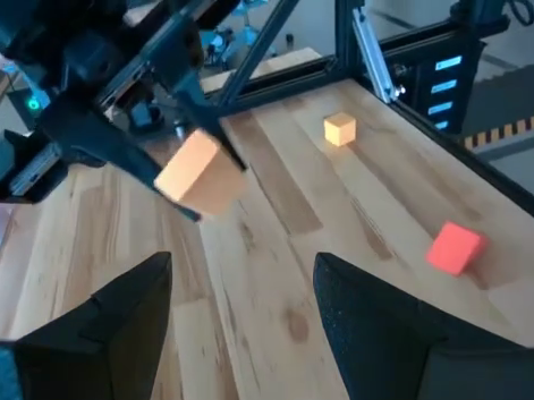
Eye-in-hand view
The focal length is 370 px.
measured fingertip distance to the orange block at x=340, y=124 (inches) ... 17
